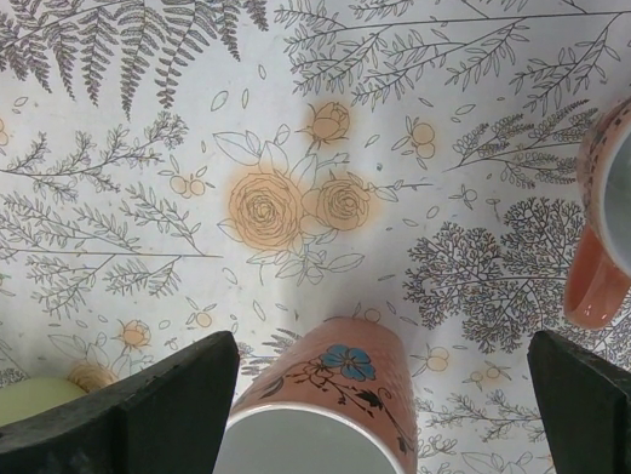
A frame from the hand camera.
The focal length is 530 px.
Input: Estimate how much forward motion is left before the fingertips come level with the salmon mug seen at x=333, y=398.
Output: Approx. 5mm
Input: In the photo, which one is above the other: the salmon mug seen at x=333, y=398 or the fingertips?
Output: The fingertips
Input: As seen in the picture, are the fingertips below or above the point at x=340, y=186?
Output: Below
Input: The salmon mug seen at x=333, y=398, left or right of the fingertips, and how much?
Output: Left: 18mm
